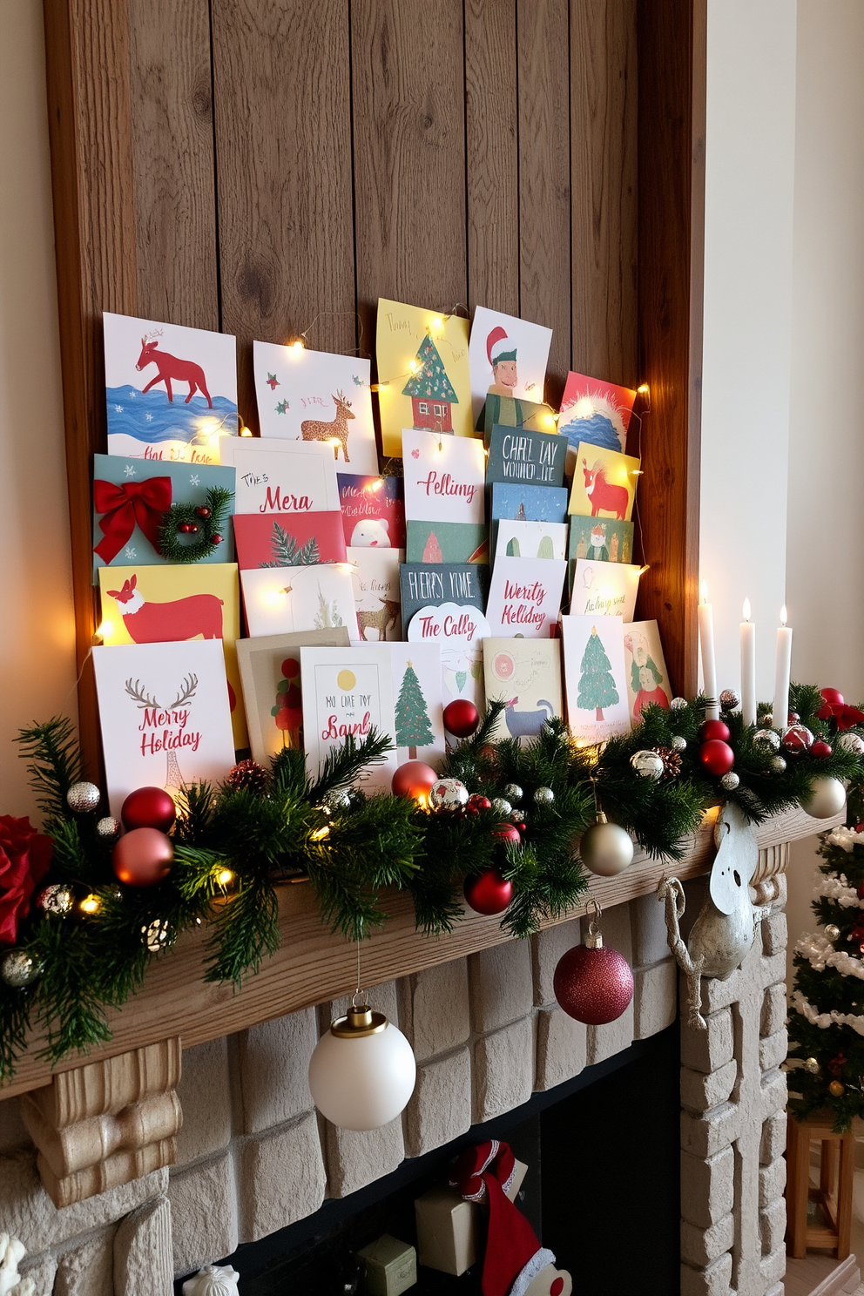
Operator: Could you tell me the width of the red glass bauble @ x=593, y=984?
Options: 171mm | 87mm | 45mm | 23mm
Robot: 87mm
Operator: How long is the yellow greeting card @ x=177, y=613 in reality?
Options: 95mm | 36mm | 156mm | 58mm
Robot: 156mm
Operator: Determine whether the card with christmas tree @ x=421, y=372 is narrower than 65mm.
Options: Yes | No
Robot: No
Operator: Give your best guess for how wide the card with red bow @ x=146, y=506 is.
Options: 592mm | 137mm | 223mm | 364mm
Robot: 137mm
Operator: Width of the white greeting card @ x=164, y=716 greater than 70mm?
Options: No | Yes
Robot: Yes
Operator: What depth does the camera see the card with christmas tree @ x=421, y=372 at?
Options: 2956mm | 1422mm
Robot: 1422mm
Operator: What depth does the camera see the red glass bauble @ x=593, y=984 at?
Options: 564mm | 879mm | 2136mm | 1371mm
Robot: 1371mm
